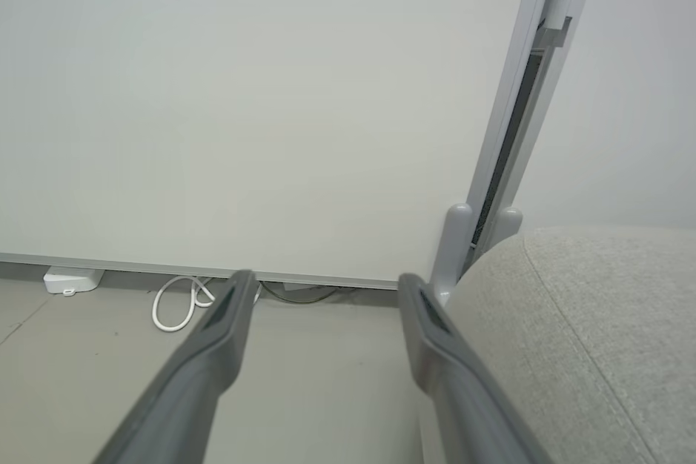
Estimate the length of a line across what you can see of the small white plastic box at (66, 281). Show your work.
True size ≈ 10.2 cm
Endpoints: (43, 280), (98, 283)
Size in the image = sqrt((98 - 43)^2 + (283 - 280)^2) = 55 px
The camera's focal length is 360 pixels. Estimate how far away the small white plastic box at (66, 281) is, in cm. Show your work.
Distance from the camera = focal length * true size / size in the image = 360 * 10.2 / 55 = 66.8 cm
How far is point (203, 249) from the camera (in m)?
0.657
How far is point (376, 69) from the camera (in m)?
0.481
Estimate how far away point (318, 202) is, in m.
0.596
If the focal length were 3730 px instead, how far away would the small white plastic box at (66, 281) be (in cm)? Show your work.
Distance from the camera = focal length * true size / size in the image = 3730 * 10.2 / 55 = 691.7 cm
